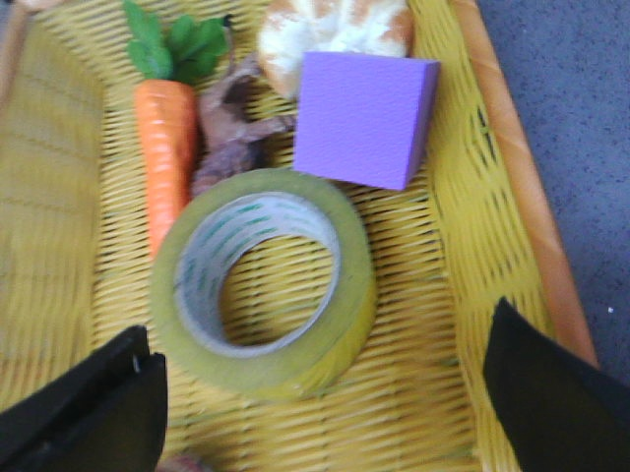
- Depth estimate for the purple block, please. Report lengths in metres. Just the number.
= 0.238
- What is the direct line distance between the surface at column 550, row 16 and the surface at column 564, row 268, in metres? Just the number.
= 0.219
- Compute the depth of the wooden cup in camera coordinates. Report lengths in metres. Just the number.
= no wooden cup in view
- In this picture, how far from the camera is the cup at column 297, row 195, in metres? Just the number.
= not in view
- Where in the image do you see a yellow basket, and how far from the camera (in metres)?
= column 492, row 167, 0.223 meters
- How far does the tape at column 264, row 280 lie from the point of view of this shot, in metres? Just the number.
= 0.289
